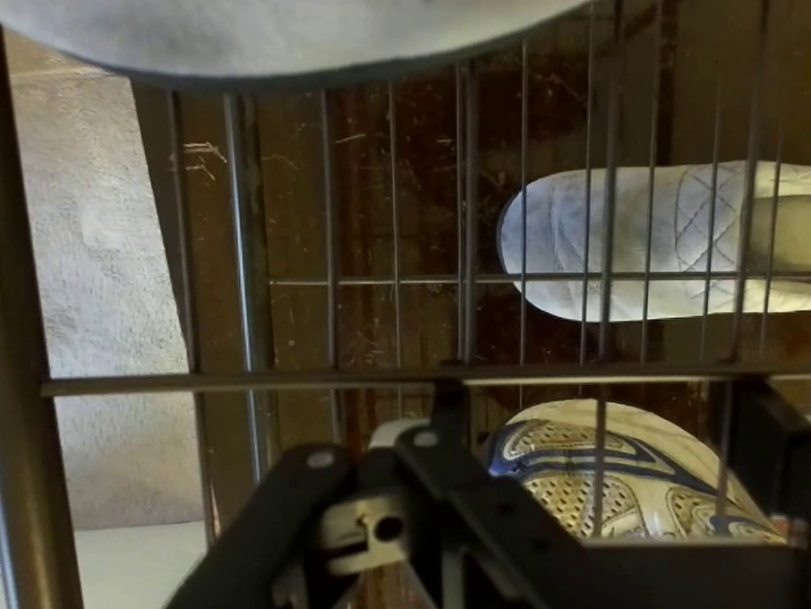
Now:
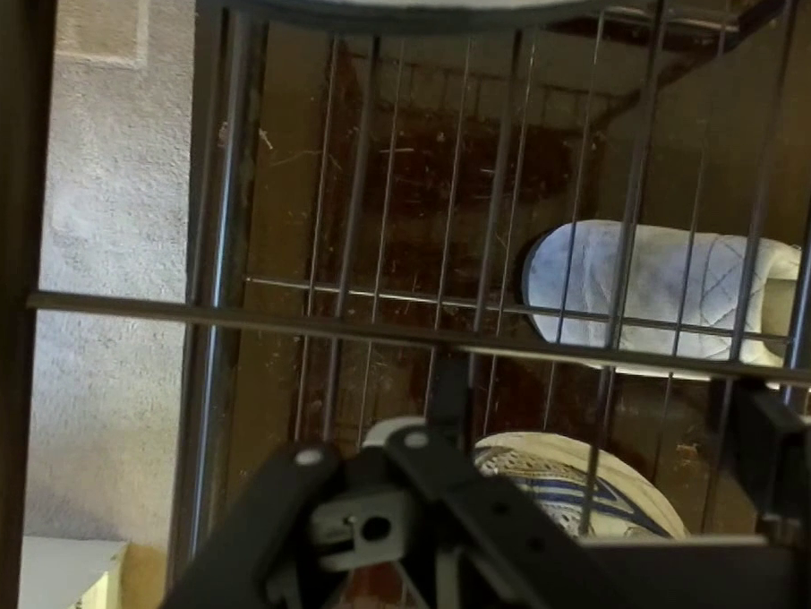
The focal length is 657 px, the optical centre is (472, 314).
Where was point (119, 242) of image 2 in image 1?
[148, 246]
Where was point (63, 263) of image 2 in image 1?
[102, 276]
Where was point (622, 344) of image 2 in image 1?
[611, 298]
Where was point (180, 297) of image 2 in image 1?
hidden
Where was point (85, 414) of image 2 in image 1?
[156, 411]
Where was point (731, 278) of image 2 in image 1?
[702, 215]
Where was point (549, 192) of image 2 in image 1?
[510, 151]
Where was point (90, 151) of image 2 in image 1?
[101, 164]
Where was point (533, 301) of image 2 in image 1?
[509, 268]
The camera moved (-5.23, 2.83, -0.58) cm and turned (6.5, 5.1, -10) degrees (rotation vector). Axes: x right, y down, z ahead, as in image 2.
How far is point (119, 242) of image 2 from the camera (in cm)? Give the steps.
In image 1: (148, 246)
Lens distortion: small
With the camera's turn undone = (148, 246) rotated by (-6.5, -5.1, 10) degrees = (87, 256)
Disparity in x = 87 − 119 = -32 px
Pixels from centre = 87 − 472 = -385 px
Depth = (focal length × move right − pixels from centre × move ahead) / disparity = (657 × (-5.23) − (-385) × (-0.58)) / (-32) = (-3436.11 − 223.3) / (-32) = -3659.41 / (-32) = 114.4 cm
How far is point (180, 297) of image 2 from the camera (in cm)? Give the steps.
In image 1: hidden, so can't triangulate
Estimated depth ≈ 117.5 cm
